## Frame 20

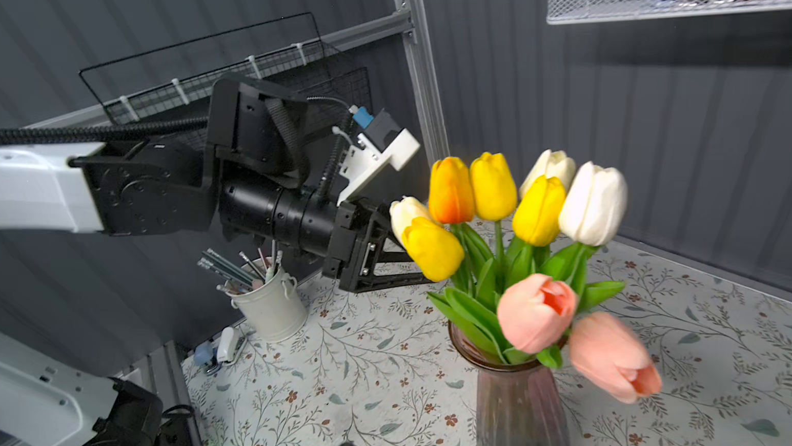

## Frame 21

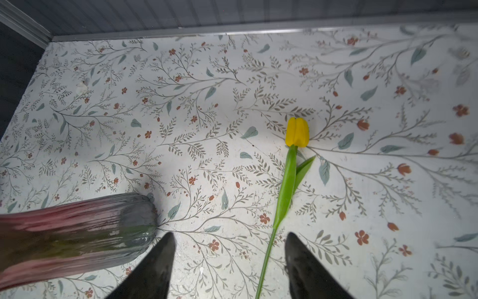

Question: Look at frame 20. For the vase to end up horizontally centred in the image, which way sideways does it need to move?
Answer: left

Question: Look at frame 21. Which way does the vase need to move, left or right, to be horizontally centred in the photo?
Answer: right

